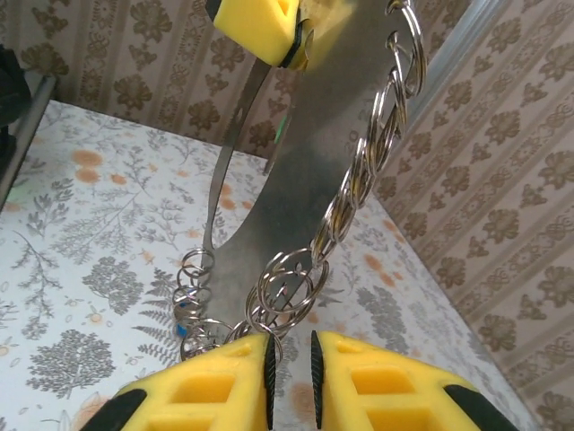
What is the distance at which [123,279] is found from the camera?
380mm

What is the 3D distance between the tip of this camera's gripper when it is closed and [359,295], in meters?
0.481

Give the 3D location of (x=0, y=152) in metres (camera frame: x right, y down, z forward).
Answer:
(-0.338, -0.074, 0.405)

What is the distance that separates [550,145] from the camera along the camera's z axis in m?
0.609

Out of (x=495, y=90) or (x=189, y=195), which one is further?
(x=495, y=90)

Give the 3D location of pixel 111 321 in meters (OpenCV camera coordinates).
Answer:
(-0.173, 0.104, 0.339)

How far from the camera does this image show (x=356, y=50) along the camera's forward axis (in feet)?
0.324

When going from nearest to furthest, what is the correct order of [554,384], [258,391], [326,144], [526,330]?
[258,391] < [326,144] < [554,384] < [526,330]

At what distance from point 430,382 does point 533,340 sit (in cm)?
66.6

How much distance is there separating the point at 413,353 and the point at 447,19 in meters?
0.694

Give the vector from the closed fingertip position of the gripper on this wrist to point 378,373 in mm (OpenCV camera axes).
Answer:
(17, -4, -23)

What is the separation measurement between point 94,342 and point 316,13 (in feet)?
1.070

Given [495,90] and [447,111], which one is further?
[447,111]

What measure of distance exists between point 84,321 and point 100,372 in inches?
2.09

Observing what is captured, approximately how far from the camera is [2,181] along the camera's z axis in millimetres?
398

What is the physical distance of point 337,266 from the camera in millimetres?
587

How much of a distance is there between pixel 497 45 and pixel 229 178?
2.042 ft

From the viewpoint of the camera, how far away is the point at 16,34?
556 mm

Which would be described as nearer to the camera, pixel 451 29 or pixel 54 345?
pixel 54 345

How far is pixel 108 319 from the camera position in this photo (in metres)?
0.338

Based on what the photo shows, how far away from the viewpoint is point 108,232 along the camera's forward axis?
1.368 ft

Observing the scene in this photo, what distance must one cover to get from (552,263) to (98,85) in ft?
2.811

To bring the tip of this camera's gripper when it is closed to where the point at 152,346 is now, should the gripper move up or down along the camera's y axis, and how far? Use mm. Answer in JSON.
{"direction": "down", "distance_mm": 92}

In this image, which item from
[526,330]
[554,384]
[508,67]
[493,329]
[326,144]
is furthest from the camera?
[508,67]

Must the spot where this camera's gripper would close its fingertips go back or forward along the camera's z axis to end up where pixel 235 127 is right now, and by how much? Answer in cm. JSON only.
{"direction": "forward", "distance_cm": 9.7}

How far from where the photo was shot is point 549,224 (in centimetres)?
58.9

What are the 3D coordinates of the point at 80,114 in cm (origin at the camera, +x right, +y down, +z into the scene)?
(-34.3, -16.5, 56.8)
